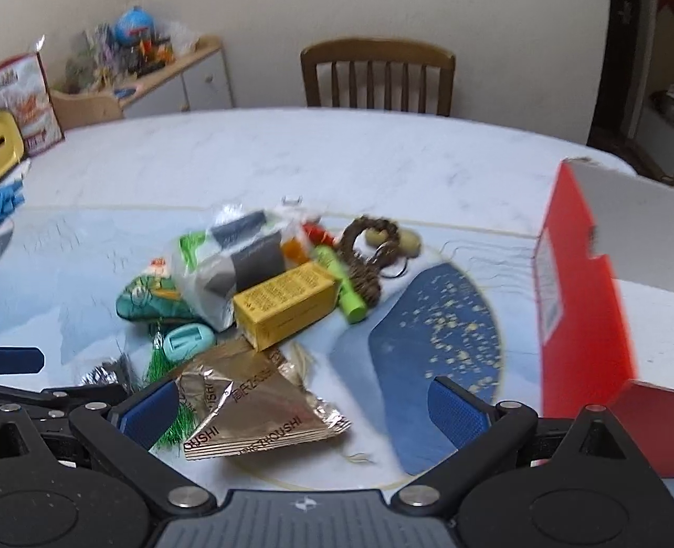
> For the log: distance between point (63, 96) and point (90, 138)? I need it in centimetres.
18.0 cm
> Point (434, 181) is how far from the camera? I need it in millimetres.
452 mm
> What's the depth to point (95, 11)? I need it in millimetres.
873 mm
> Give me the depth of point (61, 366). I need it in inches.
10.7 in
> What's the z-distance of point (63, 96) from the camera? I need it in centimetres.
67.9 cm
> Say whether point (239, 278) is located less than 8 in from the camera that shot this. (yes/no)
no
